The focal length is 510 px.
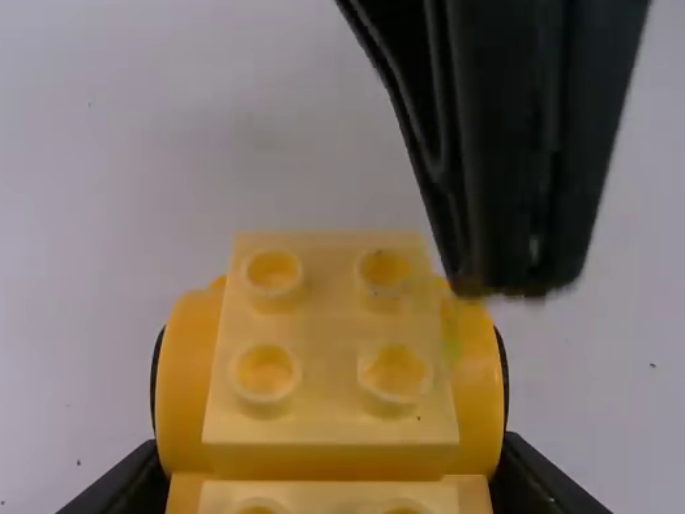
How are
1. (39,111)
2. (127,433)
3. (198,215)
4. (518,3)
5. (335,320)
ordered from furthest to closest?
(39,111)
(198,215)
(127,433)
(335,320)
(518,3)

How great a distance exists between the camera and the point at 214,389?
6.4 cm

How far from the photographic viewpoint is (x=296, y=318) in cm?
7.0

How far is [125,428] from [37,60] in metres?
0.154

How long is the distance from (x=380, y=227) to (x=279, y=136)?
0.159 feet

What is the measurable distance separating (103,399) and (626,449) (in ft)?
0.361

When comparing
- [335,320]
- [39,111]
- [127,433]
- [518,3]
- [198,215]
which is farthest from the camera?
[39,111]

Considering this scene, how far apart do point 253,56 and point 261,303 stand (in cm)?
14.6

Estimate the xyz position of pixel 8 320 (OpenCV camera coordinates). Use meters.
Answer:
(-0.080, 0.015, 0.119)

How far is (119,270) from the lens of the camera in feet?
0.422

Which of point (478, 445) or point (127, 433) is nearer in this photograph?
point (478, 445)

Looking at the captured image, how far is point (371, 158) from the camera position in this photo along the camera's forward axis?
156mm

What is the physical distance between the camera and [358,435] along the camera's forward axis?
6.0cm

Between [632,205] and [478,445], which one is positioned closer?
[478,445]

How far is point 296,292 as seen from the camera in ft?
0.234

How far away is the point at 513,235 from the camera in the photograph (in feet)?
0.148

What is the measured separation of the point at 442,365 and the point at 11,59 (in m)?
0.204

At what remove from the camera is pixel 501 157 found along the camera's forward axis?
0.043 metres

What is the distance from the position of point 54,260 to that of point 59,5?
142 millimetres

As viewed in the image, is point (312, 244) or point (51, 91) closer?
point (312, 244)

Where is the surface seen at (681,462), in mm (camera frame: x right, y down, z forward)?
(68, 41, 101)

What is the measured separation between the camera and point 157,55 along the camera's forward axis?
7.50 inches

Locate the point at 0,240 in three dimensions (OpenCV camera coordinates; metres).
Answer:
(-0.092, -0.004, 0.134)
